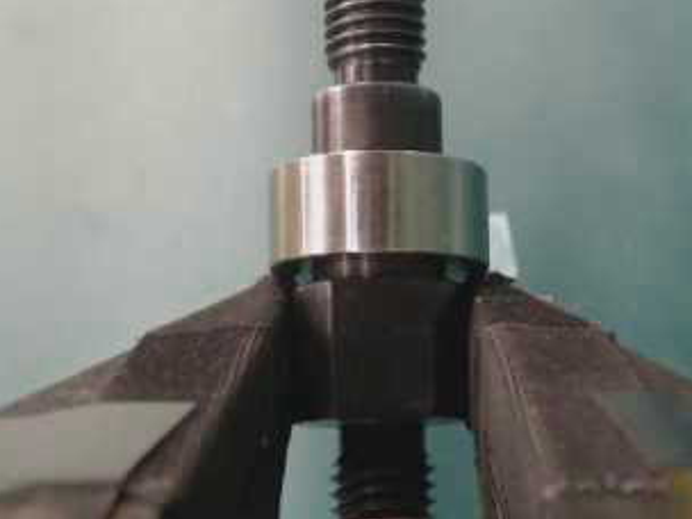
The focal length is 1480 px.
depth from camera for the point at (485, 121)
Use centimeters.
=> Approximately 27.6 centimeters.
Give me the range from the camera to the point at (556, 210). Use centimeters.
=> It's 26.5 centimeters away.
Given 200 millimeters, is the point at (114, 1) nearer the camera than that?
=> No.
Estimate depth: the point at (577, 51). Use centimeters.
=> I'd say 27.9 centimeters.
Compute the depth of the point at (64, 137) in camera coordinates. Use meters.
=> Around 0.290 meters.
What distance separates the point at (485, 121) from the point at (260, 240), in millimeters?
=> About 47 millimeters, straight-line.
